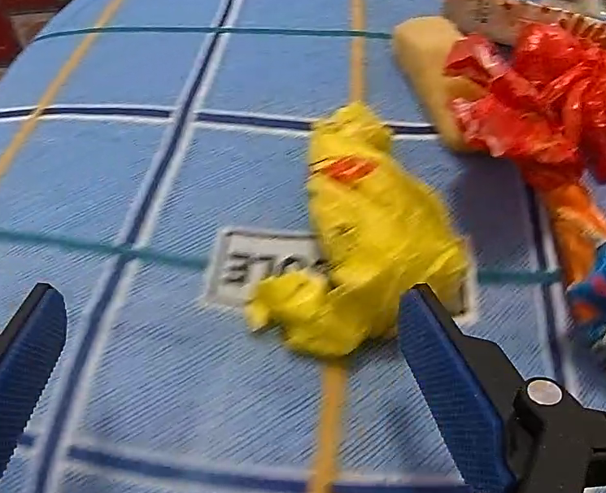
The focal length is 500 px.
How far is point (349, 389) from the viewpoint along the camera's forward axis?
0.499 ft

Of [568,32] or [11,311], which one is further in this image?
[568,32]

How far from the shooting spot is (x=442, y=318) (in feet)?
0.336

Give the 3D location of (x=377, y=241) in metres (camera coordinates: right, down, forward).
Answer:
(0.022, -0.001, 0.149)

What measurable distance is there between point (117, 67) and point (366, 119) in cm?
14.4

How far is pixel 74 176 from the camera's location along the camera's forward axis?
19.8 cm

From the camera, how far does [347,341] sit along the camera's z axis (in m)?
0.151

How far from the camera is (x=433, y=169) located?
20.8 centimetres

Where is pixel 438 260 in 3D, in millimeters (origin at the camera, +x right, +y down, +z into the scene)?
(43, 5, 155)

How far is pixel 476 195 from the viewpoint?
19.9 centimetres

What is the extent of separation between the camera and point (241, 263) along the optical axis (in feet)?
0.588

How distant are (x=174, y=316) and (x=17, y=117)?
0.149 metres

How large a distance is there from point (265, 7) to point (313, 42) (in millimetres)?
49

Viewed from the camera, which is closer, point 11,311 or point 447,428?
point 447,428

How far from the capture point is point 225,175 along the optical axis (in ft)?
0.668

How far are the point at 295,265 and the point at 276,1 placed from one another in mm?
192

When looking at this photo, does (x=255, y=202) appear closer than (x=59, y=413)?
No
